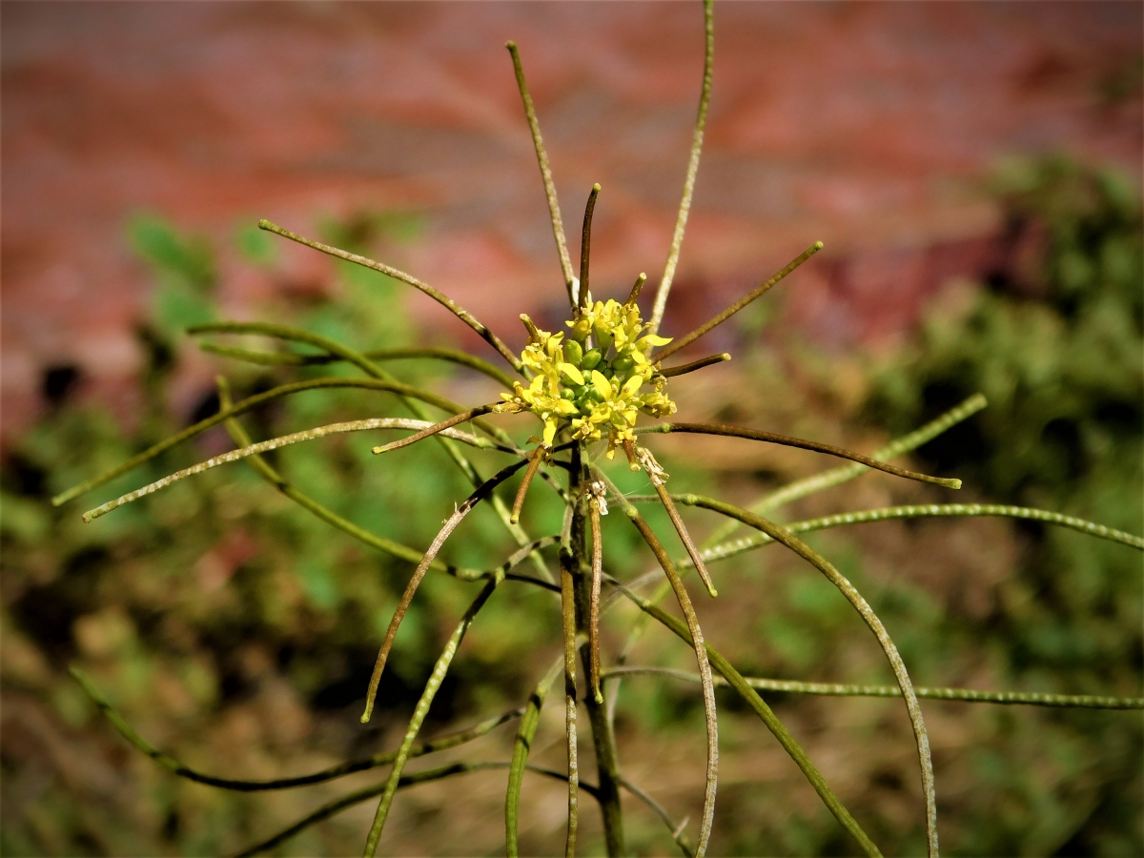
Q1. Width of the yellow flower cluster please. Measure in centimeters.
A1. Somewhere near 1.5 centimeters.

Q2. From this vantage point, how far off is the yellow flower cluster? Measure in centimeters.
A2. Roughly 10.4 centimeters from the viewpoint.

